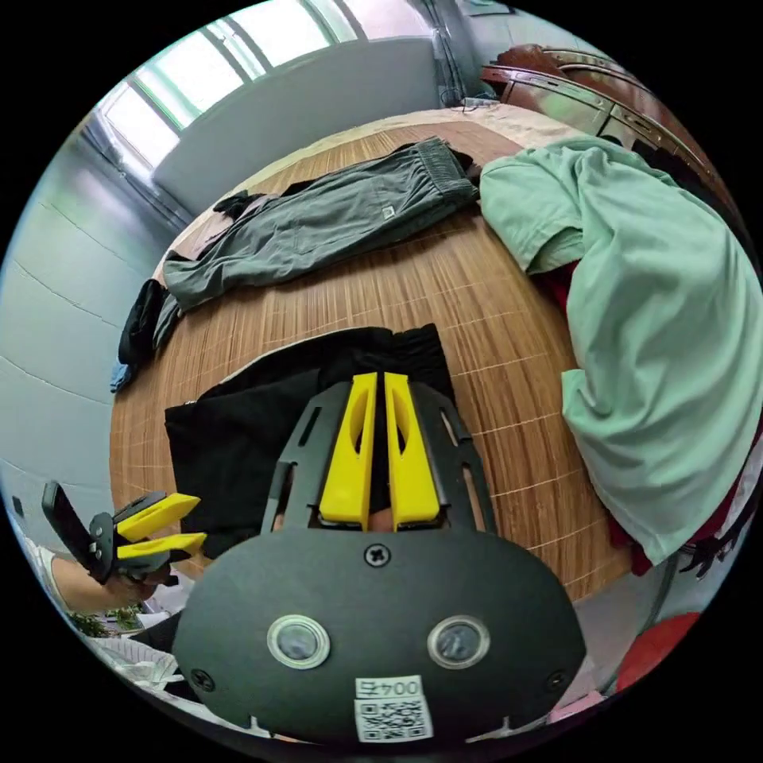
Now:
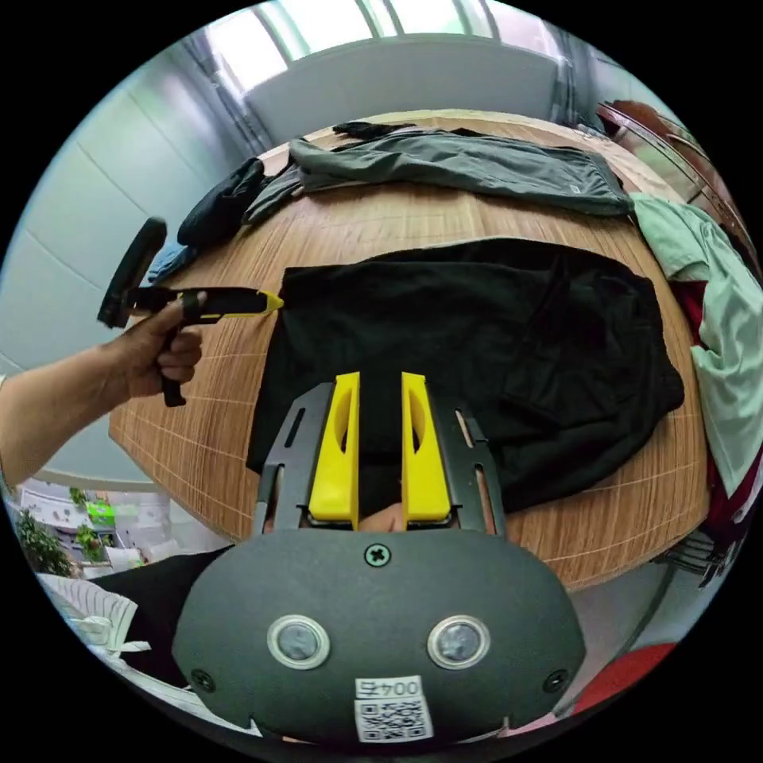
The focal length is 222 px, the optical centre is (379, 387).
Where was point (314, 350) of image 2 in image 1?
[192, 467]
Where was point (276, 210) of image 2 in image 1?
[172, 331]
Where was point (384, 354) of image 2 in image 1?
[216, 471]
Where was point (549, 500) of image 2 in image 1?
hidden
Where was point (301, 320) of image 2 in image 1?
[185, 446]
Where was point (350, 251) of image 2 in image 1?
[203, 382]
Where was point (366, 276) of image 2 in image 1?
[202, 414]
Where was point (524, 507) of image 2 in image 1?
hidden
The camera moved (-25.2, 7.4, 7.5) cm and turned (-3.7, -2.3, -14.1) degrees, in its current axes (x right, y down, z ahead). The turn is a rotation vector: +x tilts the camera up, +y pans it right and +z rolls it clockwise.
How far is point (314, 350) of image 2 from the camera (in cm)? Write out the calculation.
Same point in image 1: (192, 467)
Lens distortion: too large to triangulate
Depth by eye ~ 22.1 cm
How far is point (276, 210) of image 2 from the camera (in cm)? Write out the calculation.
Same point in image 1: (172, 331)
Lens distortion: too large to triangulate
Depth by eye ~ 35.6 cm
